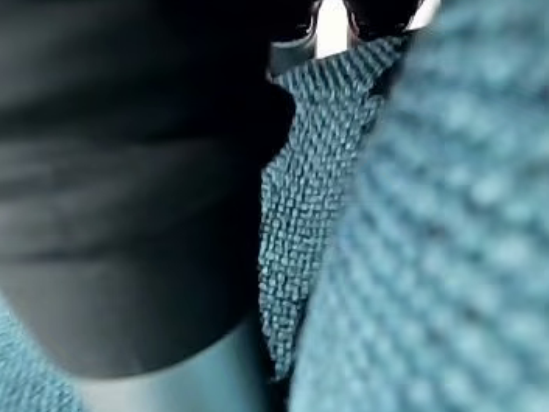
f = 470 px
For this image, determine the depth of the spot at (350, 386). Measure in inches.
2.6
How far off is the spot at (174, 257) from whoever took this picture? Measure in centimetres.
6.5
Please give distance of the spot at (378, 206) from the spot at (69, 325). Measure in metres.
0.046
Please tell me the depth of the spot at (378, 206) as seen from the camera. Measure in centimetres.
6.6
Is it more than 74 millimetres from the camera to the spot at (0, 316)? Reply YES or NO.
YES
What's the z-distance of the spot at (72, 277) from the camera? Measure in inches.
2.6
